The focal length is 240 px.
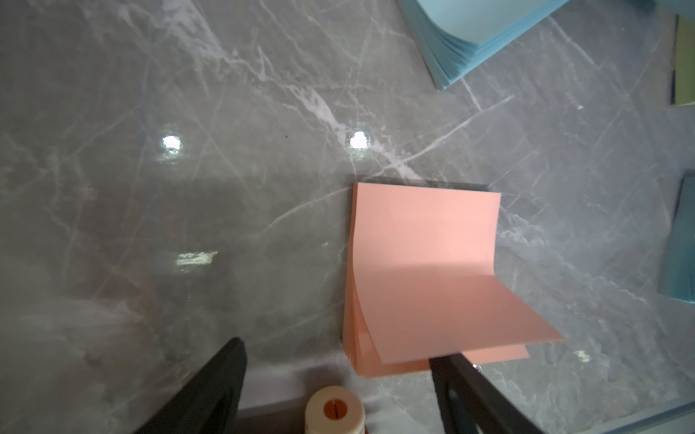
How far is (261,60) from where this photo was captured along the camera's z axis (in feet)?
0.323

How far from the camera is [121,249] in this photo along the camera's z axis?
9.6 centimetres

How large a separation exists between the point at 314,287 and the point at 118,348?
3.26 inches

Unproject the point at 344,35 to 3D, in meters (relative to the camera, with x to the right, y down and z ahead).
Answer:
(0.002, -0.072, 0.104)

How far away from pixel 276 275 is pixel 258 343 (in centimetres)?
3.1

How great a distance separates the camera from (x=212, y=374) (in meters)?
0.072

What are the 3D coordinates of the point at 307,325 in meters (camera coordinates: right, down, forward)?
(-0.015, 0.050, 0.116)

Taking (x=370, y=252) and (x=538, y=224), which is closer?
(x=370, y=252)

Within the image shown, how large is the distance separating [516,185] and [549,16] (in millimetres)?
82

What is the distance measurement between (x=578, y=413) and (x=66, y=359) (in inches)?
11.48

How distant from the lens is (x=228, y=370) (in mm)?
77

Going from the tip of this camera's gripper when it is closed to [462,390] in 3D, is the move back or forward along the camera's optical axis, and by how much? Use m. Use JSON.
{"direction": "back", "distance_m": 0.019}

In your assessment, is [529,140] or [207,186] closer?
[207,186]

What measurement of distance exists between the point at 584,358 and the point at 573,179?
0.113 m

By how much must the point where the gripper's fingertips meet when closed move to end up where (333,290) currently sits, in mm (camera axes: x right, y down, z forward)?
(-3, -16, 22)

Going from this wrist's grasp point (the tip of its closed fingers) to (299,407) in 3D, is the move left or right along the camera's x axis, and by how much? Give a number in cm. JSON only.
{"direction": "left", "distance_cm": 2.0}

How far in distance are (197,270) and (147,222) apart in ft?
0.085

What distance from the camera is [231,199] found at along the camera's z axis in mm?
102

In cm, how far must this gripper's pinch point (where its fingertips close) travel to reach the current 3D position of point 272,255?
4.7

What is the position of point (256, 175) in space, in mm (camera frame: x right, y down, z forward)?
(-35, -15, 103)

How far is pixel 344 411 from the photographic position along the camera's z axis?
10.8 centimetres

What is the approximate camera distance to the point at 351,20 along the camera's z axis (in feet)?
0.342

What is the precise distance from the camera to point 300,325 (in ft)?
0.379

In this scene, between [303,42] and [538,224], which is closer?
[303,42]

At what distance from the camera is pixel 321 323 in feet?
0.386
